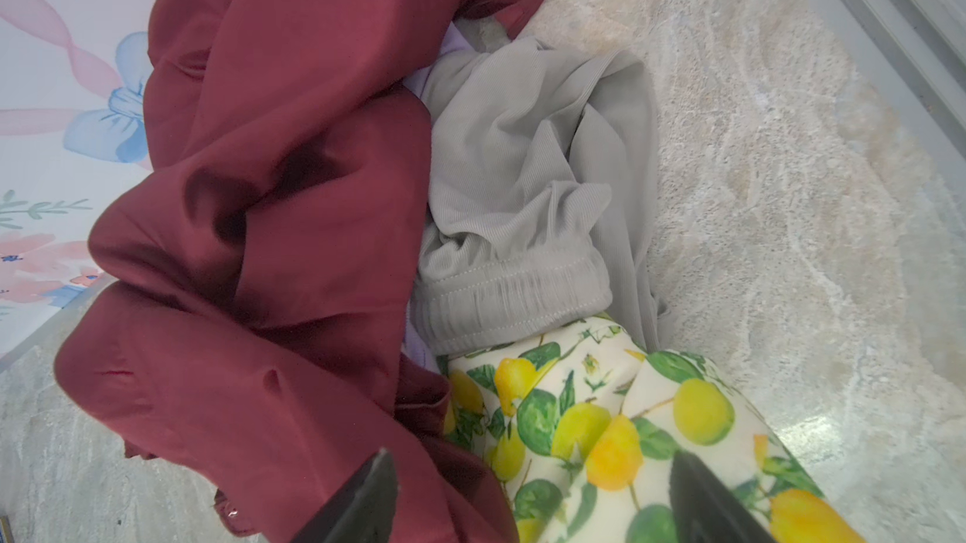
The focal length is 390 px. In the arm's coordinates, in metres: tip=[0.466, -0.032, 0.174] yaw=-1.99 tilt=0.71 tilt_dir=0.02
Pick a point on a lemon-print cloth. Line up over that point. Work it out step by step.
Lemon-print cloth: pixel (576, 412)
Where the gripper would land: (577, 420)
Gap right in the picture ≈ -0.001 m
Gap up in the picture ≈ 0.002 m
Picture right, in the arm's axes = (cos(yaw), sin(yaw)) = (cos(-1.99), sin(-1.99)) = (-0.407, -0.913)
Picture up, in the arm's axes = (-sin(yaw), cos(yaw)) = (0.913, -0.407)
Move = gap right * picture right + gap up * picture up = -0.001 * (-0.407, -0.913) + 0.002 * (0.913, -0.407) = (0.002, 0.000) m
New position = tip + move = (0.466, -0.032) + (0.002, 0.000) = (0.468, -0.032) m
Length of the move = sqrt(0.002^2 + 0.000^2) = 0.002 m
Already lined up (within 0.02 m)? 0.002 < 0.02, so yes
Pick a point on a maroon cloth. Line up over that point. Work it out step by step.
Maroon cloth: pixel (232, 356)
Where the gripper would land: (577, 420)
Gap right in the picture ≈ -0.103 m
Gap up in the picture ≈ 0.023 m
Picture right, in the arm's axes = (cos(yaw), sin(yaw)) = (cos(-1.99), sin(-1.99)) = (-0.407, -0.913)
Picture up, in the arm's axes = (-sin(yaw), cos(yaw)) = (0.913, -0.407)
Move = gap right * picture right + gap up * picture up = -0.103 * (-0.407, -0.913) + 0.023 * (0.913, -0.407) = (0.063, 0.085) m
New position = tip + move = (0.466, -0.032) + (0.063, 0.085) = (0.529, 0.053) m
Length of the move = sqrt(0.063^2 + 0.085^2) = 0.106 m
Already lined up (within 0.02 m)? 0.106 >= 0.02, so no
